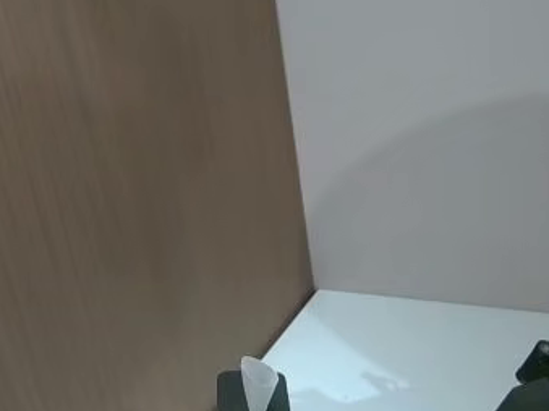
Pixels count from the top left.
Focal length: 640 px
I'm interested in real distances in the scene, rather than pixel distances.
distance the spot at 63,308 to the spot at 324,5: 0.417 meters
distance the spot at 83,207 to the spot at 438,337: 0.420 meters
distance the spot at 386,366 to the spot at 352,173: 0.221 meters
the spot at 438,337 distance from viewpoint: 0.694 meters
